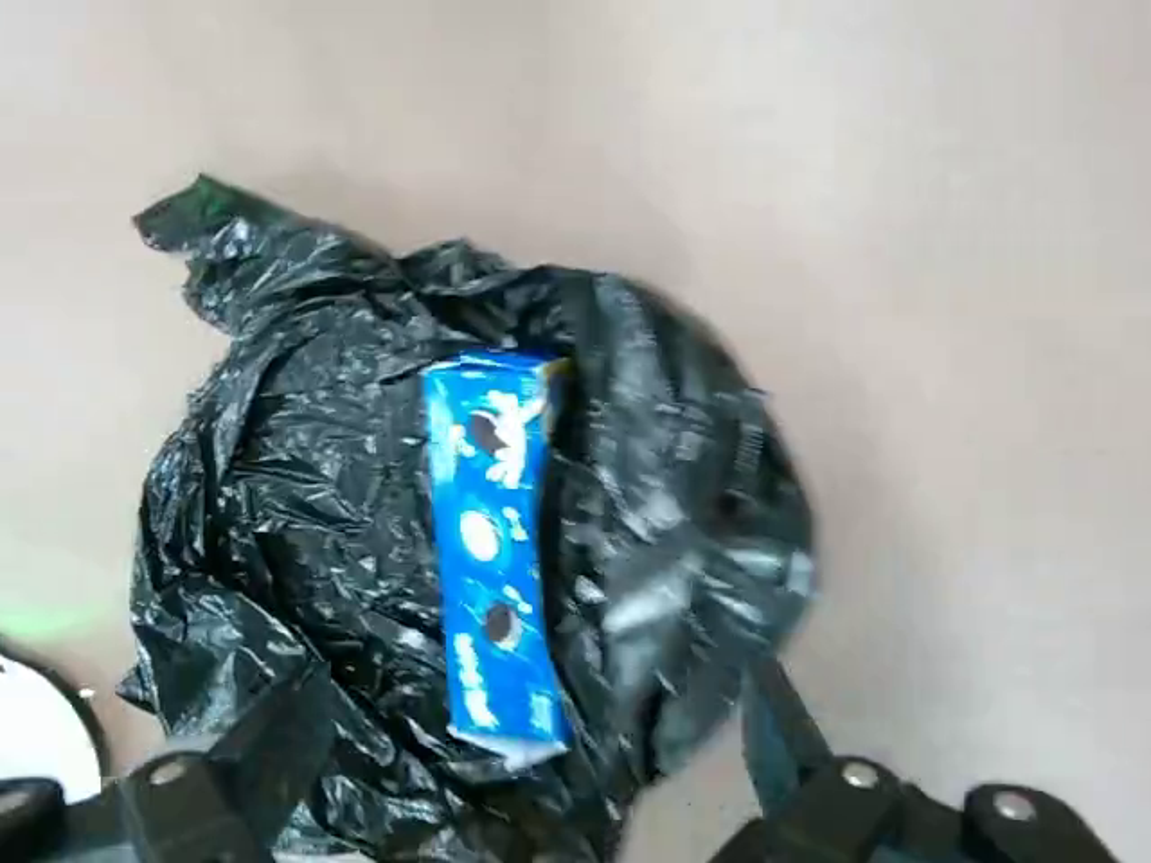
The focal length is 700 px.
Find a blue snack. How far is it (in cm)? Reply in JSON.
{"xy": [495, 576], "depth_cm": 30.4}
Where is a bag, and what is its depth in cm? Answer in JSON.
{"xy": [322, 540], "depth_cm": 39.6}
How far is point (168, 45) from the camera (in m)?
0.374
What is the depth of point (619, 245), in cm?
32.4
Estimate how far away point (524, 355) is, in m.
0.298
